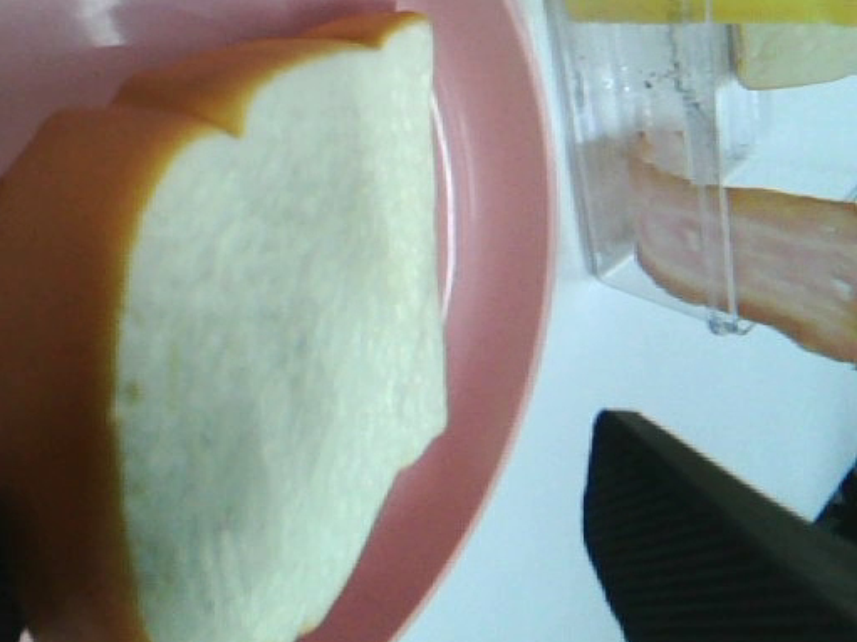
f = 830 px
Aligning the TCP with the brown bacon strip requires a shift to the right.
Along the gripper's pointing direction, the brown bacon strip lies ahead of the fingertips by 10 centimetres.
